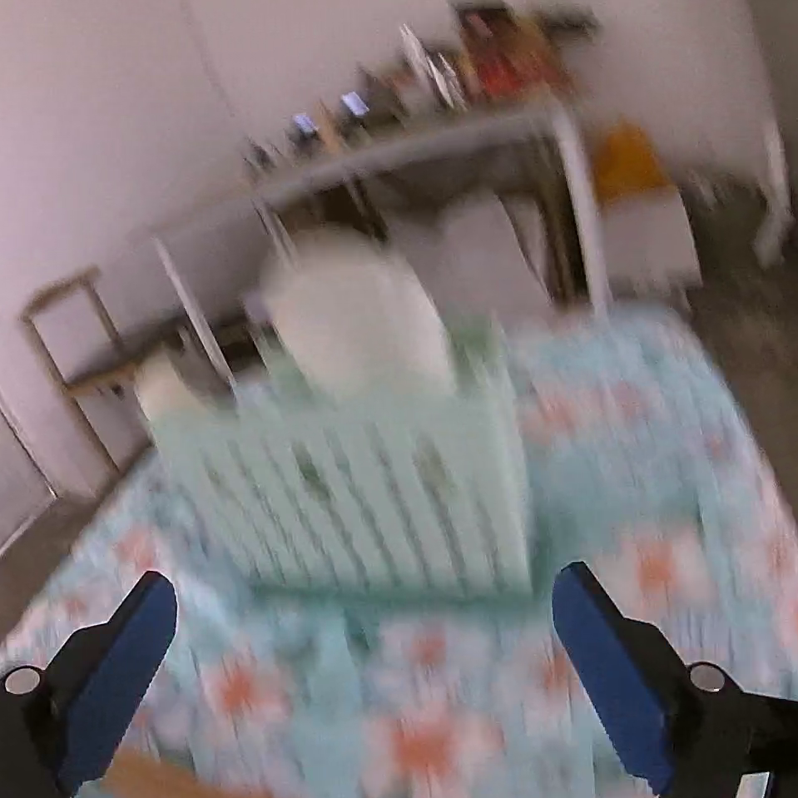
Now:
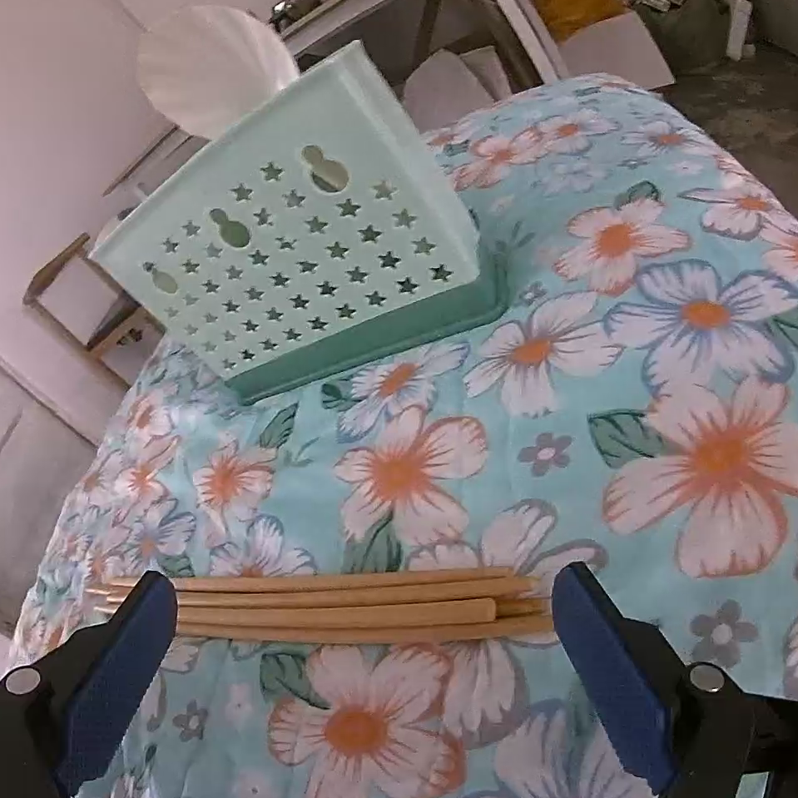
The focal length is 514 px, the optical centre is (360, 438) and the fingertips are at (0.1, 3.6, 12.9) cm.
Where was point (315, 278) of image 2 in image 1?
[374, 535]
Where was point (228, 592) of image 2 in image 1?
out of view
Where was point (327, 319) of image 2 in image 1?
[371, 571]
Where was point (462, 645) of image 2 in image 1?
out of view
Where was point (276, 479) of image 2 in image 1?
[295, 713]
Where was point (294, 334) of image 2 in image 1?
[330, 565]
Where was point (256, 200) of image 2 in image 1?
[344, 451]
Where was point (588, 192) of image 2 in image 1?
[638, 497]
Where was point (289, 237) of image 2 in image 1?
[362, 492]
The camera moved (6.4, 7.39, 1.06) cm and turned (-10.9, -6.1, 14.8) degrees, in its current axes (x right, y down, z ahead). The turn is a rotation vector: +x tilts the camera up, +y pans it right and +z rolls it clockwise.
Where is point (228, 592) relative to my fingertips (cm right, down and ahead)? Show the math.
Match in image 1: out of view, so can't triangulate
Estimated depth ≈ 21.1 cm
Right of the camera ≈ -5.7 cm
Down from the camera ≈ 6.7 cm
From the fingertips = (right, down, depth) − fingertips = (-5.7, 6.7, 21.1) − (0.1, 3.6, 12.9) = (-5.8, 3.1, 8.2) cm
If I closed now, would that point be between the fingertips? no
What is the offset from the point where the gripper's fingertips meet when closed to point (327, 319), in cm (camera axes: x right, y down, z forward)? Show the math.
Match in image 1: (371, 571)
Lens distortion: small
Corrected for the turn = (371, 571) rotated by (10.9, 6.1, -14.8) degrees = (445, 458)
Parallax in y = 458 − 319 = 139 px
Pixels from centre = 458 − 438 = 20 px
Depth = (focal length × move down − pixels from centre × move ahead) ÷ parallax = (514 × 7.39 − 20 × 1.06) ÷ 139 = (3798.46 − 21.2) ÷ 139 = 3777.26 ÷ 139 = 27.2 cm
Right of the camera = (x − centre x) × depth ÷ focal length = (327 − 360) × 27.2 ÷ 514 = -1.7 cm
Down from the camera = (y − centre y) × depth ÷ focal length = (319 − 438) × 27.2 ÷ 514 = -6.3 cm
From the fingertips = (right, down, depth) − fingertips = (-1.7, -6.3, 27.2) − (0.1, 3.6, 12.9) = (-1.8, -9.9, 14.3) cm
If I closed now, would that point be between the fingertips? no
